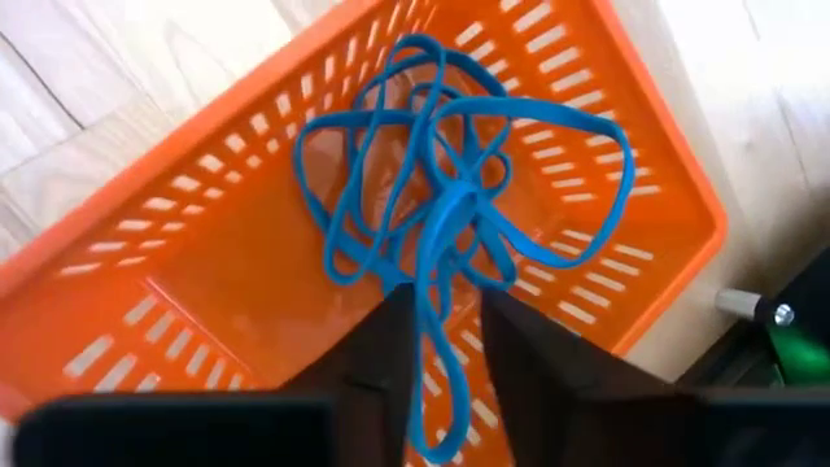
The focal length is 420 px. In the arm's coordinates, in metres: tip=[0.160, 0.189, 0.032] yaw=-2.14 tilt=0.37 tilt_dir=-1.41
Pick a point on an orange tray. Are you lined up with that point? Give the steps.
Orange tray: pixel (195, 260)
Where the gripper would land: (404, 266)
Gap right in the image ≈ -0.070 m
Gap up in the image ≈ 0.006 m
Image right, in the arm's axes = (cos(yaw), sin(yaw)) = (cos(-2.14), sin(-2.14)) = (-0.539, -0.842)
Image up, in the arm's axes = (-sin(yaw), cos(yaw)) = (0.842, -0.539)
Move = gap right × image right + gap up × image up = -0.070 × (-0.539, -0.842) + 0.006 × (0.842, -0.539) = (0.043, 0.056) m
New position = tip + move = (0.160, 0.189) + (0.043, 0.056) = (0.203, 0.245) m
Distance to move = √(0.043² + 0.056²) = 0.071 m
Lined up (within 0.02 m)? 0.071 ≥ 0.02, so no
